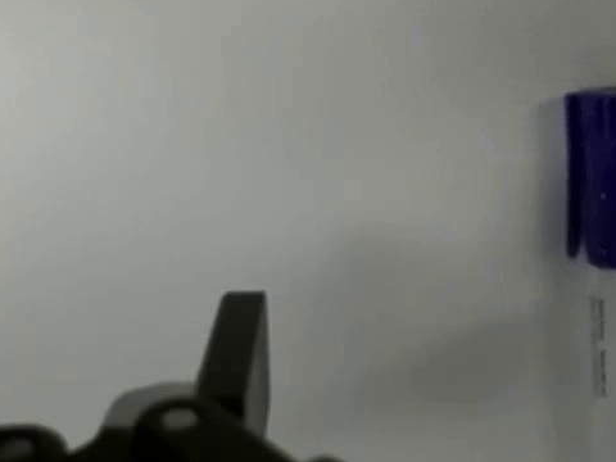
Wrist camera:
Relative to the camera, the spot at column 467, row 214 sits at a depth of 22.0cm.
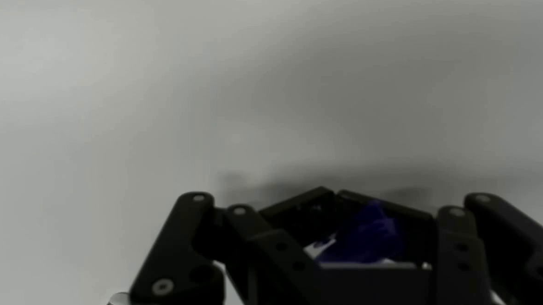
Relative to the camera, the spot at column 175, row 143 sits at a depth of 17.4cm.
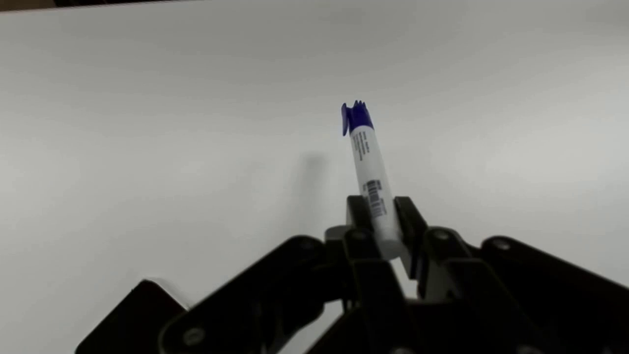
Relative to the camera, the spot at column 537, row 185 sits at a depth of 34.7cm.
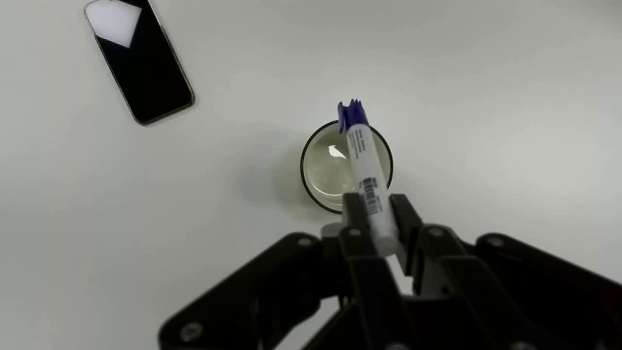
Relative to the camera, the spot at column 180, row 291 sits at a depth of 42.5cm.
